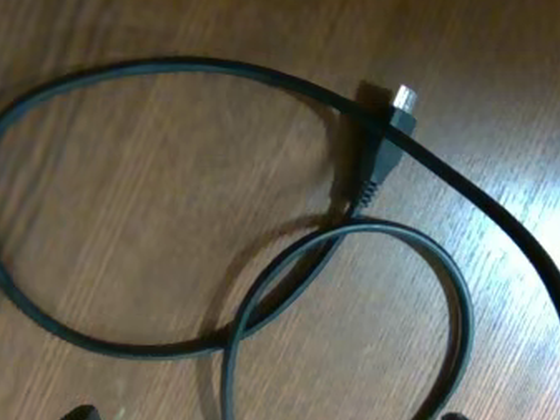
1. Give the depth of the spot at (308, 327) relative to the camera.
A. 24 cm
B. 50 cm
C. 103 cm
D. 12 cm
A.
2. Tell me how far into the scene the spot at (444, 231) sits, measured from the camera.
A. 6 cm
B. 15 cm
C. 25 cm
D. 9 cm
C.
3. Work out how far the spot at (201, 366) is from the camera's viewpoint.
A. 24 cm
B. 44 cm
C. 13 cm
A.
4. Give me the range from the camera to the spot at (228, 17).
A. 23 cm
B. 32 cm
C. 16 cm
A.
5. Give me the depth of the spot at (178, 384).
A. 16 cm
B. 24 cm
B.
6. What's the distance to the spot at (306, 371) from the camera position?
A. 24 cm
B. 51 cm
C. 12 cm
A.
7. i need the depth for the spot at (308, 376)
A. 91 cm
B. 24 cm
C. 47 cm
B.
